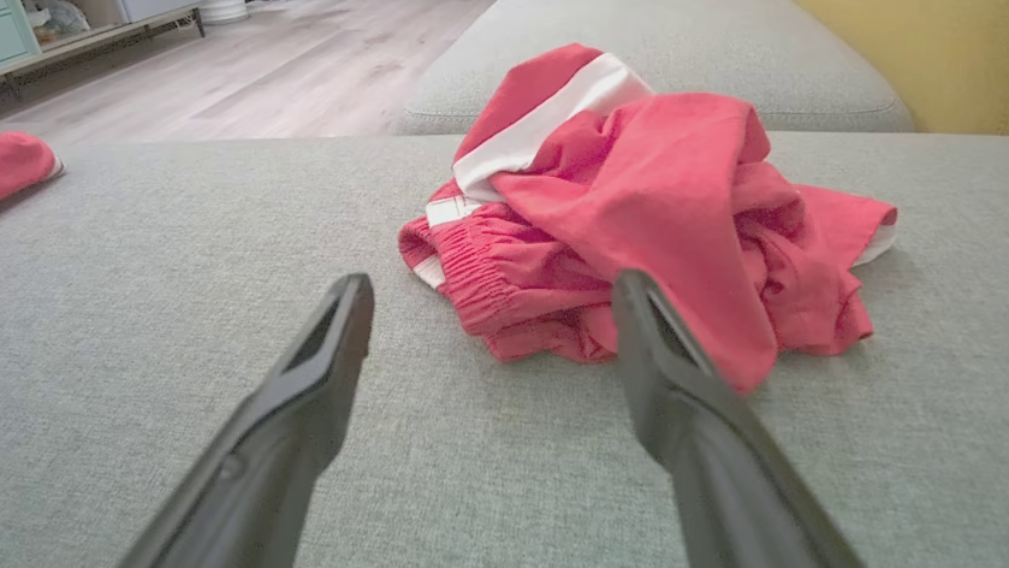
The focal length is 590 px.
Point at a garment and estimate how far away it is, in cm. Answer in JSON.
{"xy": [613, 178], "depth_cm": 20.0}
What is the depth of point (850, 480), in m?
0.181
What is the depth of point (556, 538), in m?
0.176
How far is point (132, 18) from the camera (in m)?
2.483
